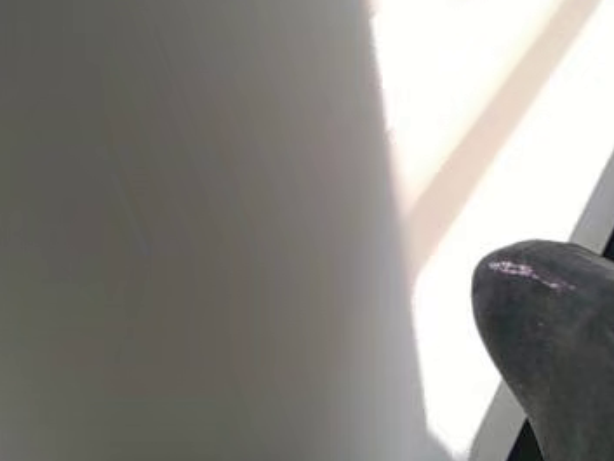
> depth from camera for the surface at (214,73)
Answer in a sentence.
The depth of the surface at (214,73) is 5.0 cm.
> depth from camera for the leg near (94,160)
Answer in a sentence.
The depth of the leg near (94,160) is 4.9 cm.
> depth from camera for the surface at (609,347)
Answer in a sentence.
The depth of the surface at (609,347) is 7.5 cm.
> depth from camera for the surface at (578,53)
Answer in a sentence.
The depth of the surface at (578,53) is 25.0 cm.
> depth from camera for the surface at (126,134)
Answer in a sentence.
The depth of the surface at (126,134) is 4.9 cm.
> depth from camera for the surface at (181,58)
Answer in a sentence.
The depth of the surface at (181,58) is 4.8 cm.
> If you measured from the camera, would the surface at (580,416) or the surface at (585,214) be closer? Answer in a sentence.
Weighing the surface at (580,416) against the surface at (585,214) for camera distance, the nearer is the surface at (580,416).
